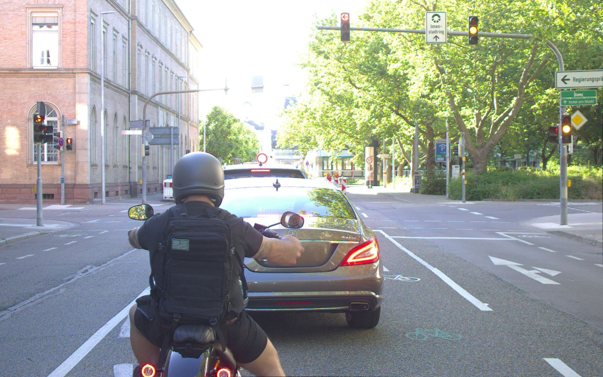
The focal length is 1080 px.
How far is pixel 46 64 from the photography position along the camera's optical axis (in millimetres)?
48614

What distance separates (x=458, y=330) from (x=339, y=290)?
1807 mm

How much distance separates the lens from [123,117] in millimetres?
55215

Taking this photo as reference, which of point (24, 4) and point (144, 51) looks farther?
point (144, 51)

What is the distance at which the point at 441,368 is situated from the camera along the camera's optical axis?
27.8 feet

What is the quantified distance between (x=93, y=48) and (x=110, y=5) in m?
4.16

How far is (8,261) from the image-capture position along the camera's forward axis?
18.7 meters

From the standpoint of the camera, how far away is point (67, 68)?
158 ft

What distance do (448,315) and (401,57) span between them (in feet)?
164

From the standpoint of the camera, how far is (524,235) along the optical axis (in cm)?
2652

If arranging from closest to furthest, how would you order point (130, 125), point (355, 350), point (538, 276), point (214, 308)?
point (214, 308) < point (355, 350) < point (538, 276) < point (130, 125)

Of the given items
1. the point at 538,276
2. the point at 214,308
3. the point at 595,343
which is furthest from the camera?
the point at 538,276

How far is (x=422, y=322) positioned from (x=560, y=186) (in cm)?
4257

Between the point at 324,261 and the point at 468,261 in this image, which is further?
the point at 468,261

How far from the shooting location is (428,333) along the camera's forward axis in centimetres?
1011

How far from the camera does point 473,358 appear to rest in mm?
8795

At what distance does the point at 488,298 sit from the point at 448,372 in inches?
191

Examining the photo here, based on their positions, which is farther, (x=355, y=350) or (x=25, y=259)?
(x=25, y=259)

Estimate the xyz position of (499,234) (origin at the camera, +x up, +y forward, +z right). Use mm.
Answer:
(-1220, 26356, 4891)

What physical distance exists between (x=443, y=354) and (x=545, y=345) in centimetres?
112

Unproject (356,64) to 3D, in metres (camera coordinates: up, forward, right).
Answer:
(8.33, 75.16, 4.00)

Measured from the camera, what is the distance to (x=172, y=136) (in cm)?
6474

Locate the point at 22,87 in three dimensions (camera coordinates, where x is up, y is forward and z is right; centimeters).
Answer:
(432, 4829, -1243)
